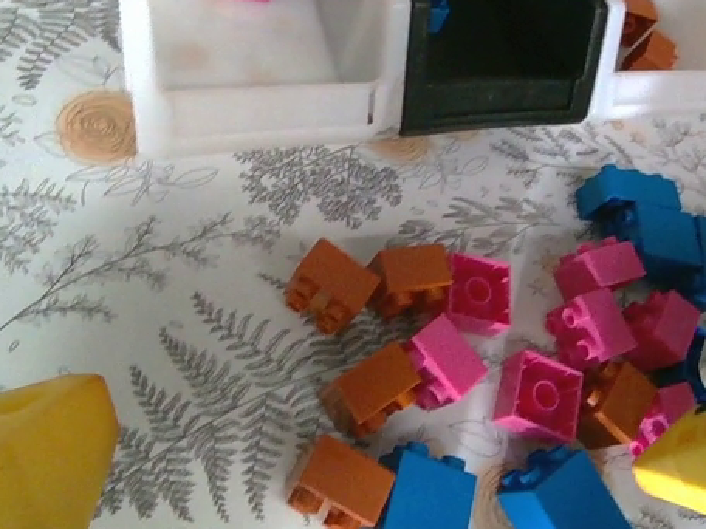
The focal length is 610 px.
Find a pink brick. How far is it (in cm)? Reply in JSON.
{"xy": [539, 395], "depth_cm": 27.2}
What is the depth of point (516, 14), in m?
0.384
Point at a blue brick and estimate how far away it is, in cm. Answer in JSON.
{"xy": [429, 509], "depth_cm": 22.0}
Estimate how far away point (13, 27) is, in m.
0.289
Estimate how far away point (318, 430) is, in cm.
24.9
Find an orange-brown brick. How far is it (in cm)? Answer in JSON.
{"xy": [329, 286], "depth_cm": 24.8}
